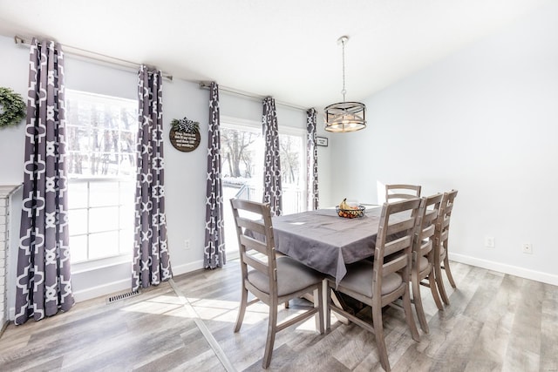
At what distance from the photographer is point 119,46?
2.27 meters

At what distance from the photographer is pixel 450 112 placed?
128 inches

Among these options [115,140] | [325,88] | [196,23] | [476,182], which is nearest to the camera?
[196,23]

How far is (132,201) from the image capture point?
2.70 m

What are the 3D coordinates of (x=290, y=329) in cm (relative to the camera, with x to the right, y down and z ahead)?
(10, 116, 185)

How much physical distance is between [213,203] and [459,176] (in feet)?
11.2

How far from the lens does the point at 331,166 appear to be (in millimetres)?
4863

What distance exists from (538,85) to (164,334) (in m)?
4.58

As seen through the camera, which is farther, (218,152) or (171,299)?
(218,152)

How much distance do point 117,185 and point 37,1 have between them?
1.65 metres

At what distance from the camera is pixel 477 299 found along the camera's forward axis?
7.39ft

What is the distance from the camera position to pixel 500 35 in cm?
285

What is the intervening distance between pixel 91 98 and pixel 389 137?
4165mm

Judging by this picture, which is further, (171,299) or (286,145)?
(286,145)

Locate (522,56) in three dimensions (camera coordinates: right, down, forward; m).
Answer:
(2.88, -1.53, 2.71)

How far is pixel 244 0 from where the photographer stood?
2.03m

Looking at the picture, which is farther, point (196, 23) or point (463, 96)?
point (463, 96)

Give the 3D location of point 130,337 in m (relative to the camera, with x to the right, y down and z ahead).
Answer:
(-1.16, 1.19, 1.80)

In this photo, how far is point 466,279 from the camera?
2.69 m

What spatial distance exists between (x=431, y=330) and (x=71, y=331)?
290cm

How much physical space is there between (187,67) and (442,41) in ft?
10.7

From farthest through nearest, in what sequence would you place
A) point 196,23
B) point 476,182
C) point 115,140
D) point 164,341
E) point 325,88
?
point 325,88 > point 476,182 > point 115,140 > point 196,23 > point 164,341

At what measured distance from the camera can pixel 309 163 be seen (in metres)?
4.32
